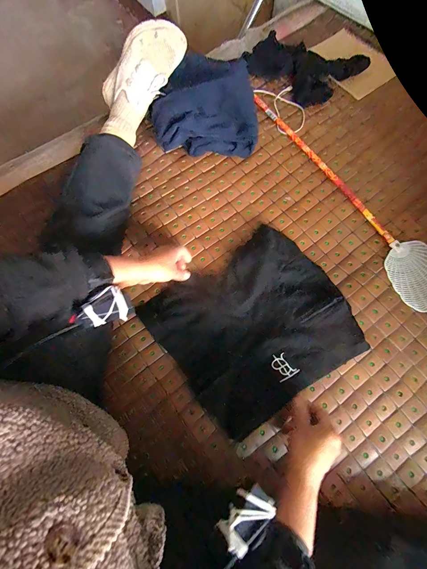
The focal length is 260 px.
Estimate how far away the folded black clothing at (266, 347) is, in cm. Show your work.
Edges: (191, 390), (337, 287)
True size ≈ 33.2 cm
Size in pixels = sqrt((337 - 191)^2 + (390 - 287)^2) = 179 px
Distance from the camera = focal length * true size / size in pixels = 260 * 33.2 / 179 = 48.2 cm
